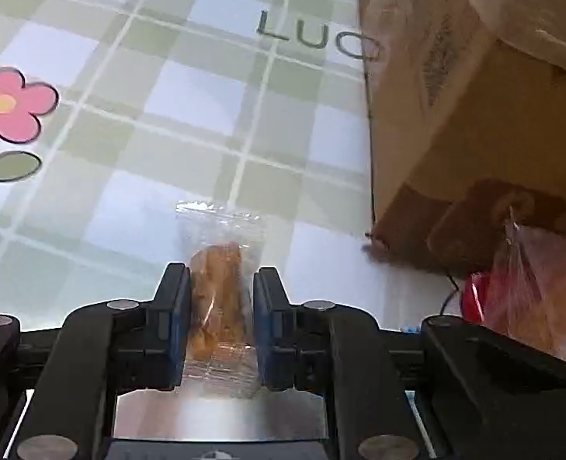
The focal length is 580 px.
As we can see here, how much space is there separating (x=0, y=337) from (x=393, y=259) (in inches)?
5.40

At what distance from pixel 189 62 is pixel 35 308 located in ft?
0.396

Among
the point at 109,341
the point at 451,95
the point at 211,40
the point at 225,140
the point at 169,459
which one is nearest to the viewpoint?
the point at 169,459

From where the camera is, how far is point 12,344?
0.284ft

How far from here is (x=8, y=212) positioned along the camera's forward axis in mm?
167

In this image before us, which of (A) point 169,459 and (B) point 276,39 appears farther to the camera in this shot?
(B) point 276,39

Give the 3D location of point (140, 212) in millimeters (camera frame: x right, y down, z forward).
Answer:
(-45, -5, 180)

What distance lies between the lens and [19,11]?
0.720 feet

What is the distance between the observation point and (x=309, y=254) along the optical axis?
0.616 ft

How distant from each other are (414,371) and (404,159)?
0.094m

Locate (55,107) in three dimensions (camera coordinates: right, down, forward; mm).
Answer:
(-82, -43, 194)

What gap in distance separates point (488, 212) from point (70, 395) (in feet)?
0.458

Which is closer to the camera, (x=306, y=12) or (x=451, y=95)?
(x=451, y=95)

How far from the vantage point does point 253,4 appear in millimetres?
260

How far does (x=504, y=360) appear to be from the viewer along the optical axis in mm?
87

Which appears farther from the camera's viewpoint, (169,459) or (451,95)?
(451,95)

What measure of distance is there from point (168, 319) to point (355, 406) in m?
0.047

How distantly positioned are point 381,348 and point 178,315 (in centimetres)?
4.1

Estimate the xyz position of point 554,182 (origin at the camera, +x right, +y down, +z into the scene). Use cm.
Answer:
(8.2, -1.2, 16.1)

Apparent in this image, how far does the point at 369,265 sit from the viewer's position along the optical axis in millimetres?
191

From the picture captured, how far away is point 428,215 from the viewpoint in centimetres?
17.8

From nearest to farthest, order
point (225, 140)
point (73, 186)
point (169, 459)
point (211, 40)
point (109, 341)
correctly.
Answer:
point (169, 459) → point (109, 341) → point (73, 186) → point (225, 140) → point (211, 40)

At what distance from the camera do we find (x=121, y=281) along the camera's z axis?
6.49 inches
